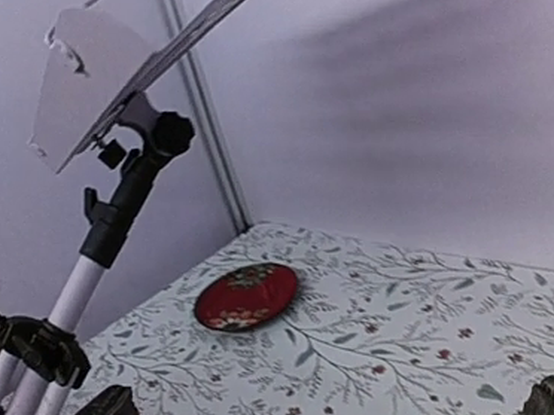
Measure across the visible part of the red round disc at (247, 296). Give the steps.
Actual span ≈ 15.5 cm
Opposite edges: (200, 321), (295, 273)
Span in the image = √((295 − 200)² + (321 − 273)²) = 106 px
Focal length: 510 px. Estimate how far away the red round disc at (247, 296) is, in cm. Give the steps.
Depth = focal length × actual span / span in the image = 510 × 15.5 / 106 = 74.6 cm
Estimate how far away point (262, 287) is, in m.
0.731
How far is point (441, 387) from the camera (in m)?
0.476
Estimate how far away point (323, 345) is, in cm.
59.1
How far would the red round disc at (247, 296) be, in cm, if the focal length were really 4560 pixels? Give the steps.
Depth = focal length × actual span / span in the image = 4560 × 15.5 / 106 = 666.8 cm
